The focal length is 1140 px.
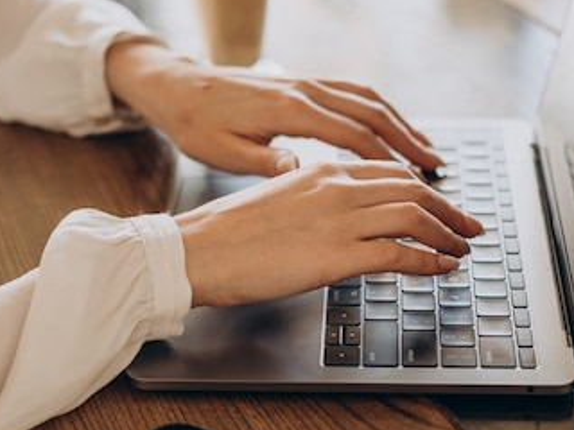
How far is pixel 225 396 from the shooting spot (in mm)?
644

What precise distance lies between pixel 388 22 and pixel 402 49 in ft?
0.22

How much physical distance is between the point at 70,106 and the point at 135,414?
37 cm

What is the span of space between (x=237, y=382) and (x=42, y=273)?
0.13 metres

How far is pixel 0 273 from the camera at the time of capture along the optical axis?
76cm

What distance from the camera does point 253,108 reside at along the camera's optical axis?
850 millimetres

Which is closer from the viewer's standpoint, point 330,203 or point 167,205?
point 330,203

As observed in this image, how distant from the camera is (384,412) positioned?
63 centimetres

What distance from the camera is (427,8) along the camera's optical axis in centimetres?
119

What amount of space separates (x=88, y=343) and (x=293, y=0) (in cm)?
66

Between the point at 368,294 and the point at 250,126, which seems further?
the point at 250,126

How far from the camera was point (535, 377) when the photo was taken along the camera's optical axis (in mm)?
641

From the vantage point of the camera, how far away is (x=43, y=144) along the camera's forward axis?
0.93 metres

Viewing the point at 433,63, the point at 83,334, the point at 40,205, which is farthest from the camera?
the point at 433,63

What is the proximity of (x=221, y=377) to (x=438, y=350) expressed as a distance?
13 centimetres

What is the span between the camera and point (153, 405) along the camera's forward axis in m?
0.64

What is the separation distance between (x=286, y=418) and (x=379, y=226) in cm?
13

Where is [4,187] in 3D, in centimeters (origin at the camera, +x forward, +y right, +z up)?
(87, -22, 2)

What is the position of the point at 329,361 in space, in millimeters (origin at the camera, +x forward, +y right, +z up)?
(656, 24, -84)

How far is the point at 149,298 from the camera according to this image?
0.65 m

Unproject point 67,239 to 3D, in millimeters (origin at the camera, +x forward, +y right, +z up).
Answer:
(646, -125, -14)

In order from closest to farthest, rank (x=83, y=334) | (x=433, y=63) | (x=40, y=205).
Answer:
(x=83, y=334) < (x=40, y=205) < (x=433, y=63)
